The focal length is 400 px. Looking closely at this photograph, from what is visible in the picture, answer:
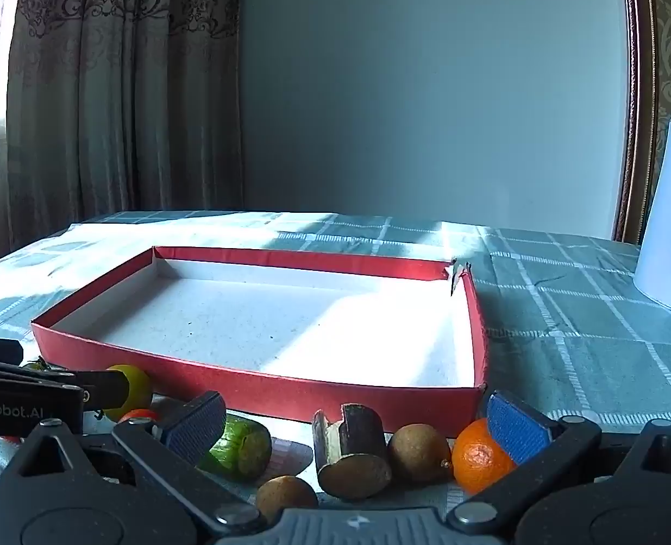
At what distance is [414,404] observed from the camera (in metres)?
0.19

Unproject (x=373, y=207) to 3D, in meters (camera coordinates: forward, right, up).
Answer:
(1.256, 0.117, 0.204)

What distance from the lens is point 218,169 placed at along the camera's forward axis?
1.38 metres

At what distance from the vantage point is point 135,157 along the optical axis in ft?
3.43

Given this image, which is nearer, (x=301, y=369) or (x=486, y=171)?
(x=301, y=369)

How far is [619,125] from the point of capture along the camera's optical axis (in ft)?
2.67

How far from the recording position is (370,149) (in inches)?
47.37

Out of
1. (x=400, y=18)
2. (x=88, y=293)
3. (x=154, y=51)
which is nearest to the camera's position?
(x=88, y=293)

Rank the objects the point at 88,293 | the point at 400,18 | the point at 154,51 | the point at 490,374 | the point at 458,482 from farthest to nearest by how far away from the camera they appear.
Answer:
the point at 400,18 → the point at 154,51 → the point at 88,293 → the point at 490,374 → the point at 458,482

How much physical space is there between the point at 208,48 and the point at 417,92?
0.72 m

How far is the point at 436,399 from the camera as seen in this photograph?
0.626ft

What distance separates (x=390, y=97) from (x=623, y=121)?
665 millimetres

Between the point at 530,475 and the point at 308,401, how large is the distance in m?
0.15

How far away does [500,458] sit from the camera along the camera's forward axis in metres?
0.15

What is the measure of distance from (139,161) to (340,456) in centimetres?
113.4

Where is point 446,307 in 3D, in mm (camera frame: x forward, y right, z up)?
(348, 98, -30)

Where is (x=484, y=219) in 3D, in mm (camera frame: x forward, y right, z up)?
(1106, 425, 157)

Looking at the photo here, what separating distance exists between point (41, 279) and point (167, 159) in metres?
0.76

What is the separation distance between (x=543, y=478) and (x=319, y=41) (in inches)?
53.56

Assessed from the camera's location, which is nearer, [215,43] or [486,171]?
[486,171]

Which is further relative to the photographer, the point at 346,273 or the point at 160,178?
the point at 160,178

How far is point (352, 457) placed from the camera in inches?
6.15

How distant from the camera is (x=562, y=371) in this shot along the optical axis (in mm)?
250
